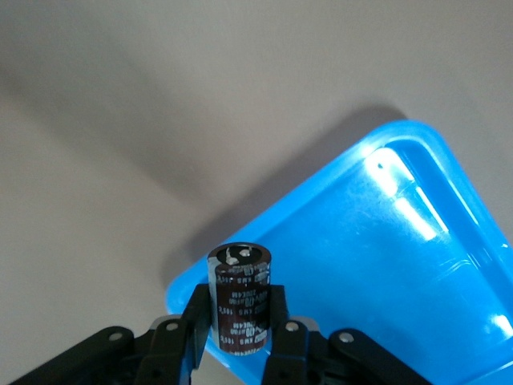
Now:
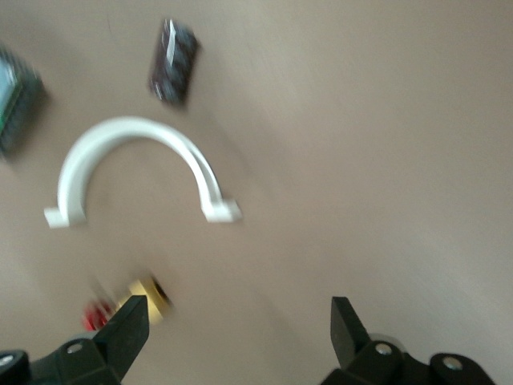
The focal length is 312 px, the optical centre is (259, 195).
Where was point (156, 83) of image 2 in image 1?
out of view
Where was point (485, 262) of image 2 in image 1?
out of view
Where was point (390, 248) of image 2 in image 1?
out of view
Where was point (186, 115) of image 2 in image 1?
out of view
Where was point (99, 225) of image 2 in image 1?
out of view
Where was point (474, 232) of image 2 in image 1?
out of view
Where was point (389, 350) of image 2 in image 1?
on the gripper
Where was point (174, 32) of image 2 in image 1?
out of view
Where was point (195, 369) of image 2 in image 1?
[45, 149]
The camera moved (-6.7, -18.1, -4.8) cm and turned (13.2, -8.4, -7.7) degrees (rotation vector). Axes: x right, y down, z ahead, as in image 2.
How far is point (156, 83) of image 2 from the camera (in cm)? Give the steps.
Match in image 1: out of view, so can't triangulate
Depth by eye ≈ 27.1 cm
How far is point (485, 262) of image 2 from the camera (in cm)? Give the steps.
Match in image 1: out of view, so can't triangulate
Depth by eye ≈ 26.0 cm
